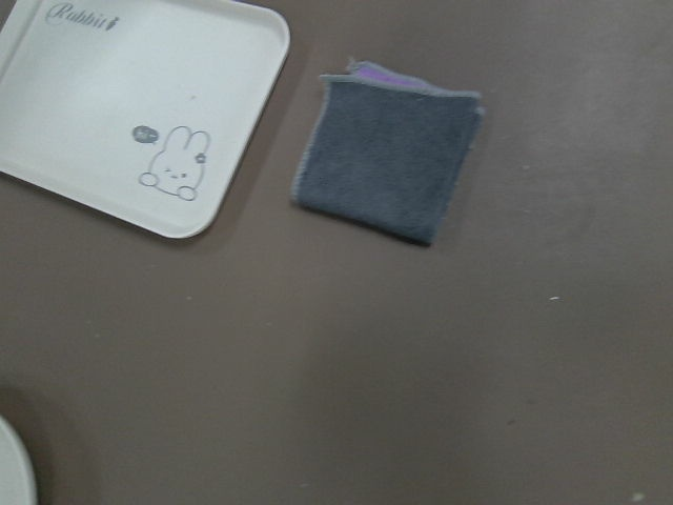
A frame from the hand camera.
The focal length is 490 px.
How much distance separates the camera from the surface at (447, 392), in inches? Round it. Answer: 14 inches
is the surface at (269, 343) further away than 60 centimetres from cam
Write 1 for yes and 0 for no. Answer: 0
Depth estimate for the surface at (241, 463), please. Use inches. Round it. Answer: 15 inches
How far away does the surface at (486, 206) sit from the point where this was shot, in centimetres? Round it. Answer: 38 centimetres
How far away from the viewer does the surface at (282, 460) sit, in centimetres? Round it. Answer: 37 centimetres
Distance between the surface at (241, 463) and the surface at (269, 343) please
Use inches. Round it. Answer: 4 inches
